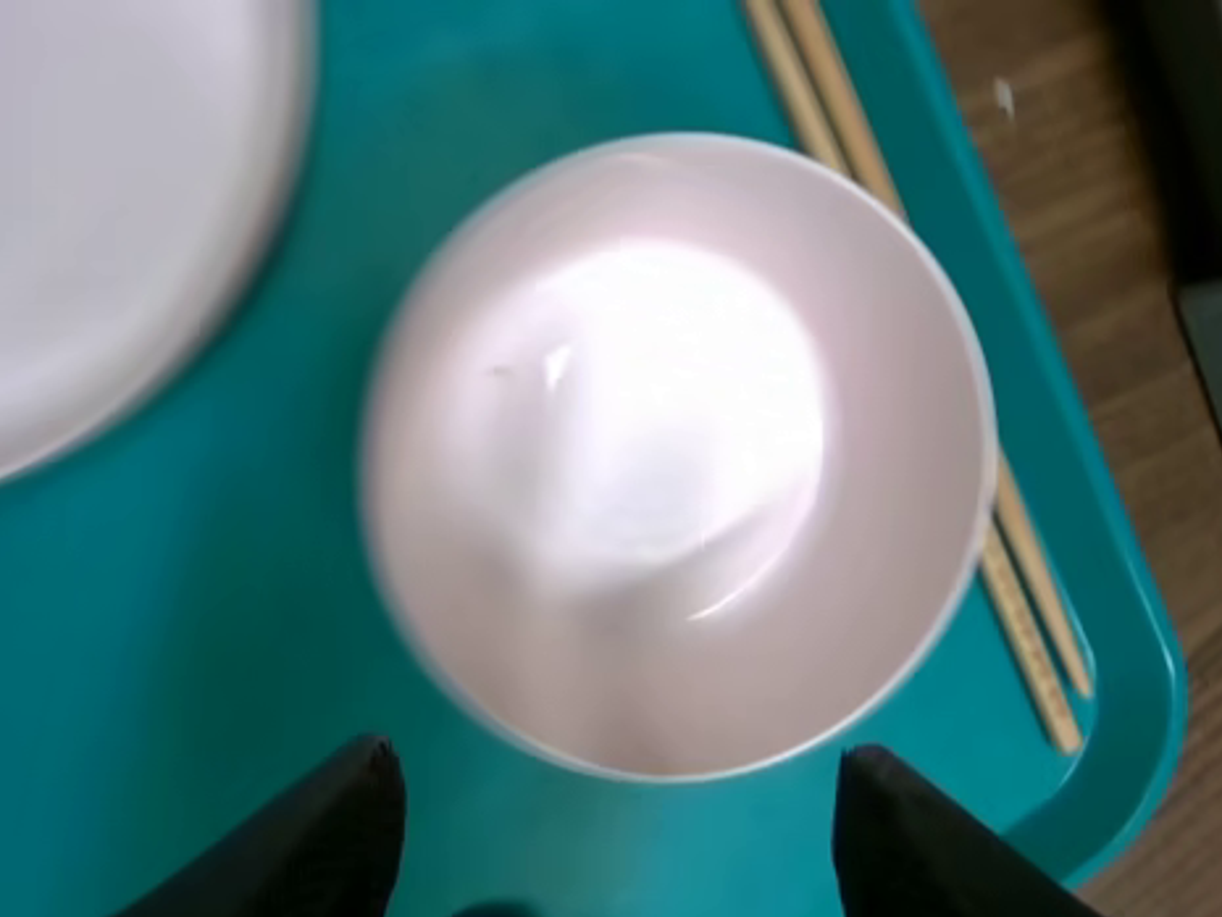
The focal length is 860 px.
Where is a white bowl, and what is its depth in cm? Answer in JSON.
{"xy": [681, 450], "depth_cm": 20.3}
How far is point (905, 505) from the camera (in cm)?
18.9
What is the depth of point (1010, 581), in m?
0.23
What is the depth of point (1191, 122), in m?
0.21
